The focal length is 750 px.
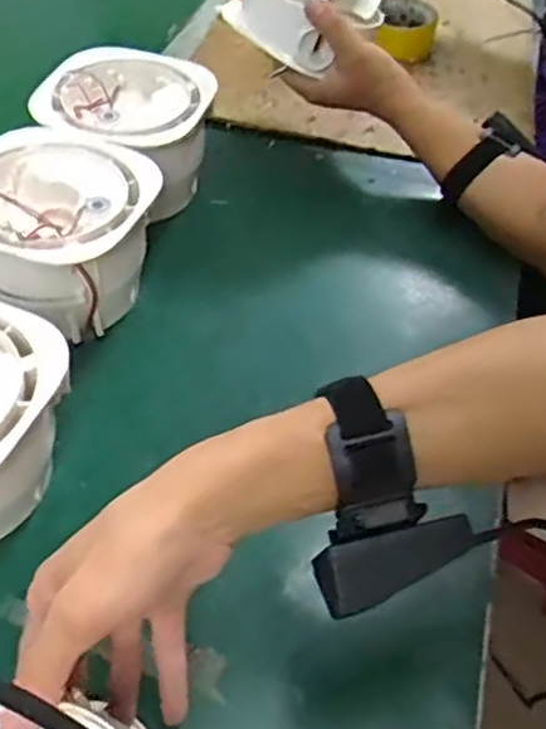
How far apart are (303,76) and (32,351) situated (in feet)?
1.221

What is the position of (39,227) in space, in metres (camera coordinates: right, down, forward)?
(-0.163, -0.097, 0.526)

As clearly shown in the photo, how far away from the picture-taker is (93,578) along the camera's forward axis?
0.308 meters

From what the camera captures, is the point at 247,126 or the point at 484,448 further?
the point at 247,126

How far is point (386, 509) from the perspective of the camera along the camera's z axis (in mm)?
336

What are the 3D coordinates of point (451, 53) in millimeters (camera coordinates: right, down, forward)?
(221, -386, 897)

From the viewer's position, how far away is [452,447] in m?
0.333

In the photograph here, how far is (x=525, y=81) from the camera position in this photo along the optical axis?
84.2 cm

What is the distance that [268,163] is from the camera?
0.741 m

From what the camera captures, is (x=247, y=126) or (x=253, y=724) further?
(x=247, y=126)

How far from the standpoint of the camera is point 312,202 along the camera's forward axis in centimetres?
73.1

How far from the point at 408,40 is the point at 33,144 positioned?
0.491m

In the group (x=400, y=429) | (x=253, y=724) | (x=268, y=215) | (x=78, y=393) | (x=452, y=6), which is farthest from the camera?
(x=452, y=6)

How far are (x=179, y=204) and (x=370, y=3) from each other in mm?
252

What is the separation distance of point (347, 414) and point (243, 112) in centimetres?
54.9

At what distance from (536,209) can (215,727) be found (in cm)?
45.5

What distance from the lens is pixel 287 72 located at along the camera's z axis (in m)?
0.669

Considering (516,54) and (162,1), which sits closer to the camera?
(516,54)

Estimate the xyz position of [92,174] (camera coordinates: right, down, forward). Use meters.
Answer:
(-0.135, -0.143, 0.558)

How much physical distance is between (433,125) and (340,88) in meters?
0.090

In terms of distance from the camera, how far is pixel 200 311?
2.031 feet

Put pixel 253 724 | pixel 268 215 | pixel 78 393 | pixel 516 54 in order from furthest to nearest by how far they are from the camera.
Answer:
pixel 516 54, pixel 268 215, pixel 78 393, pixel 253 724

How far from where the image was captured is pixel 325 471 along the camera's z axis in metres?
0.326
